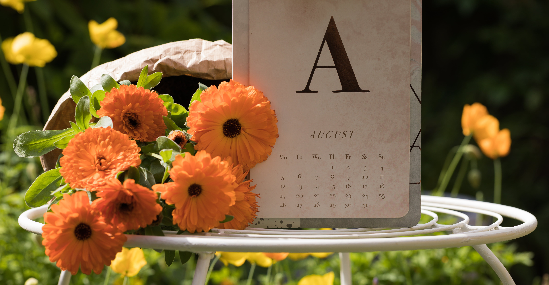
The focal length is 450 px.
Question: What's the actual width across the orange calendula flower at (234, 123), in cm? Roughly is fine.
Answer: About 7 cm.

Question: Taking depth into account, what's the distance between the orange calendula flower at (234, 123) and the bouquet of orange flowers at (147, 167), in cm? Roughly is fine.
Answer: About 7 cm.

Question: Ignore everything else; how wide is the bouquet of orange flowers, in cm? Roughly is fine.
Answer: About 18 cm.

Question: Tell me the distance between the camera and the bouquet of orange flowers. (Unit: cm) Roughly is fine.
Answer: About 33 cm.

